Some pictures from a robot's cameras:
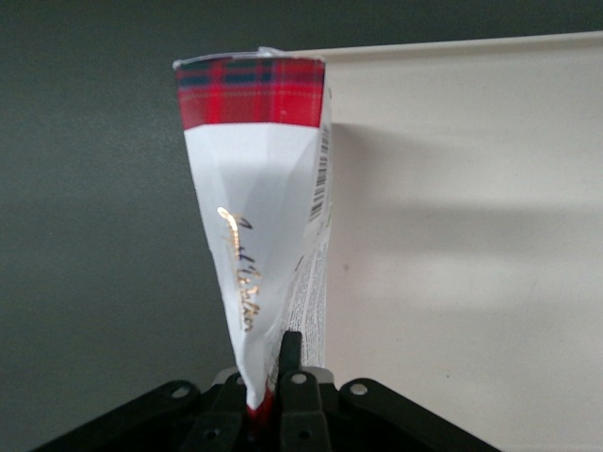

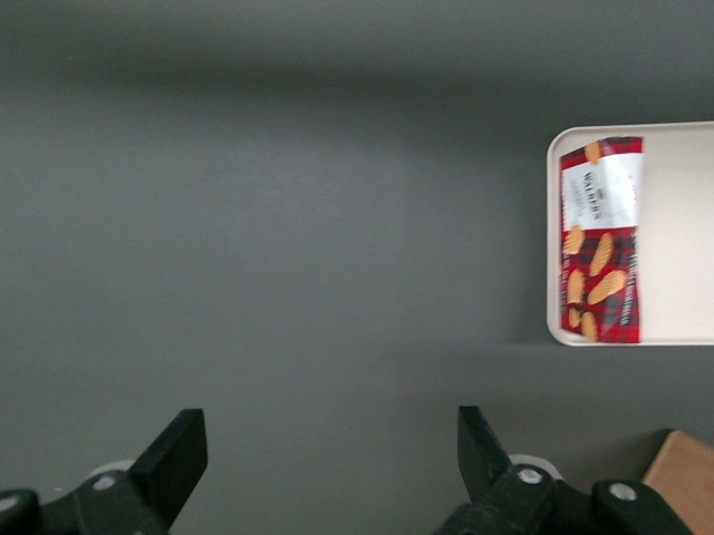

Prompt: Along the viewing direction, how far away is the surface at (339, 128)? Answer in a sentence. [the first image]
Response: Relative to the camera, the surface at (339, 128) sits at a depth of 9 inches.

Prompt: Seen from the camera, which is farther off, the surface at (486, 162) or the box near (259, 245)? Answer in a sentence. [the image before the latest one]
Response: Seen from the camera, of the surface at (486, 162) and the box near (259, 245) the further one is the surface at (486, 162).

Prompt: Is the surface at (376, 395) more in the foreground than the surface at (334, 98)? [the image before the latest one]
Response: Yes.

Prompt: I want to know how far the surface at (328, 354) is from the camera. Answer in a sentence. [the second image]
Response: The camera sees the surface at (328, 354) at a depth of 22 inches.

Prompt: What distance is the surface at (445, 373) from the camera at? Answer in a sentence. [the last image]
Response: Seen from the camera, the surface at (445, 373) lies at a depth of 22 inches.

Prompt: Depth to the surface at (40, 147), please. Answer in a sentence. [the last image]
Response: The depth at the surface at (40, 147) is 23 inches.

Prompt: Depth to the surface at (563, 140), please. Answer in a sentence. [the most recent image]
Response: As far as I can tell, the surface at (563, 140) is 21 inches from the camera.

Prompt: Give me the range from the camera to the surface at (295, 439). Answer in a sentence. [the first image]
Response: As far as I can tell, the surface at (295, 439) is 3 inches from the camera.

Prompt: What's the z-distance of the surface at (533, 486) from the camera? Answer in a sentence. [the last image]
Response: The z-distance from the camera to the surface at (533, 486) is 4 inches.

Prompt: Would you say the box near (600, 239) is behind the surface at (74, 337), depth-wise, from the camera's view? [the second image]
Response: No.

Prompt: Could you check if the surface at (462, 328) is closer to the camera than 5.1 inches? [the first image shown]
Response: No.

